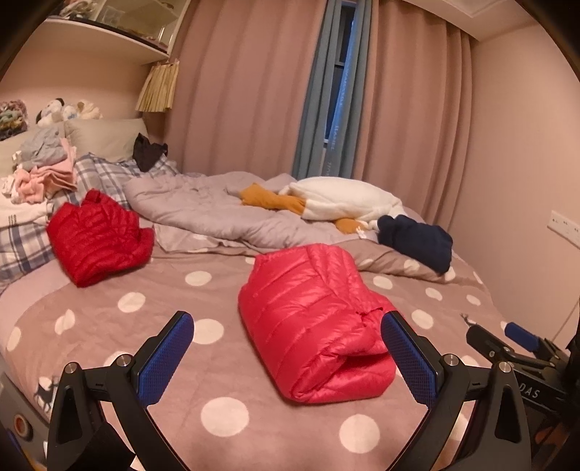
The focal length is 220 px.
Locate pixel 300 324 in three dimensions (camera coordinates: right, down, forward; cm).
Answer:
(1.6, 10.6, 30.0)

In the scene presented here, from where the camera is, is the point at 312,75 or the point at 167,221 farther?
the point at 312,75

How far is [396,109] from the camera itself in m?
1.164

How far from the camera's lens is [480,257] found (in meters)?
1.075

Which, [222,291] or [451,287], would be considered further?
[451,287]

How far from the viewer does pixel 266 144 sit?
54.92 inches

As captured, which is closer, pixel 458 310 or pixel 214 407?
pixel 214 407

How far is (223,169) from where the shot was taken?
1.483m

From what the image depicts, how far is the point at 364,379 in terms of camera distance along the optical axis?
0.938ft

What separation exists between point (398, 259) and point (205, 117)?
1.503 metres

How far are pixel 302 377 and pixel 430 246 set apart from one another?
683mm

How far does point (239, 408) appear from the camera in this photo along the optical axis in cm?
26.0

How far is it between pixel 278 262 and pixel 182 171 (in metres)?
1.460

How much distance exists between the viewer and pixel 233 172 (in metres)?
1.353

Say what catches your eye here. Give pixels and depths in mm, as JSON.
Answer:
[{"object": "polka-dot bedspread", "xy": [163, 301], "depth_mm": 434}, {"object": "white plush goose", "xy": [344, 199], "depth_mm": 847}, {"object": "navy garment", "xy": [417, 243], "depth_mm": 709}, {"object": "crumpled grey duvet", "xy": [218, 214], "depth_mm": 816}]

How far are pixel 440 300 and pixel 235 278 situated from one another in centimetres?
63.5

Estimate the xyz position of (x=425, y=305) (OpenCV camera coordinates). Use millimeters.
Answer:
(405, 171, 562)

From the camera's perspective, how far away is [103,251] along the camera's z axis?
1.408 feet
